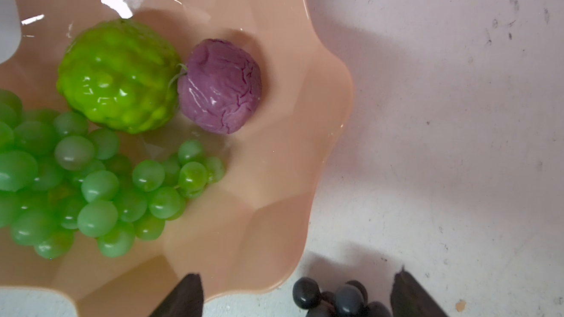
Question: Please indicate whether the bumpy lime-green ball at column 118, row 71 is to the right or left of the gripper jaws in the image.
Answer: left

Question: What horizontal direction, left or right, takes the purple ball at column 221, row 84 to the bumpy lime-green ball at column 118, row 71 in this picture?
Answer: left

